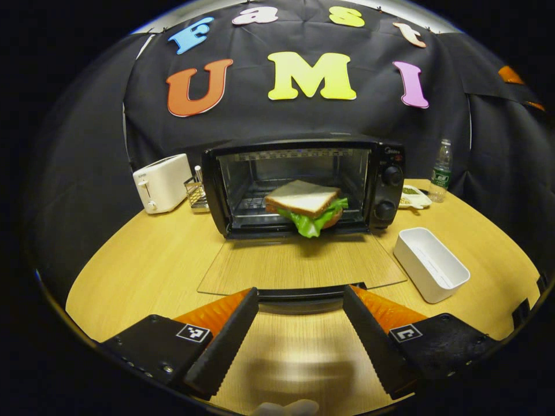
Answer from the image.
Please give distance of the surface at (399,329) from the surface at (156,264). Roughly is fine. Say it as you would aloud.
three hundred seventy-eight millimetres
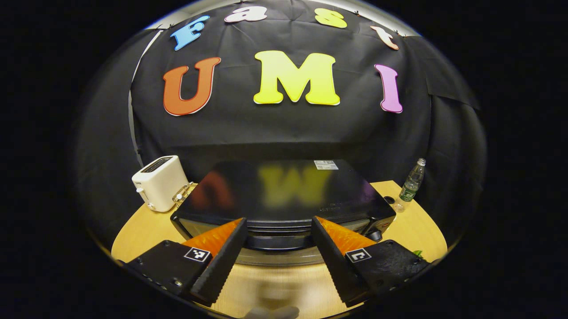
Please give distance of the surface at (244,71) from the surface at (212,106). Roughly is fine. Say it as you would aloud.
one hundred ninety-one millimetres
